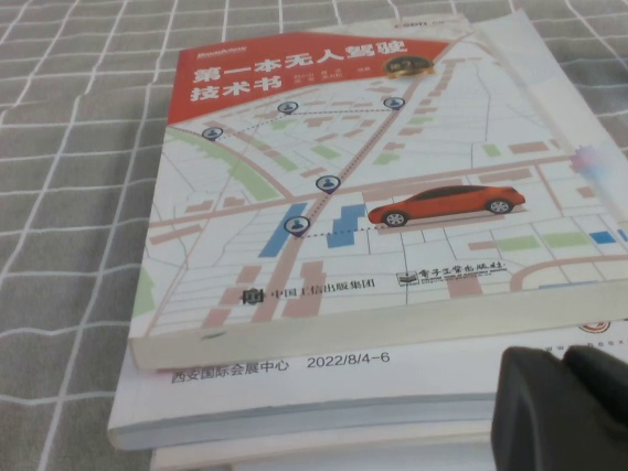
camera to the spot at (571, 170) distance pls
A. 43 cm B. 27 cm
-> B
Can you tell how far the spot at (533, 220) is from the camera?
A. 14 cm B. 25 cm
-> B
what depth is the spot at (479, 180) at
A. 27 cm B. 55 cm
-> A
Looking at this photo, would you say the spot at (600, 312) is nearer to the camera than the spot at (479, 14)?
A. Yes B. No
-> A
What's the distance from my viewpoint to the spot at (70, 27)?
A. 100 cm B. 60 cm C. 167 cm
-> B
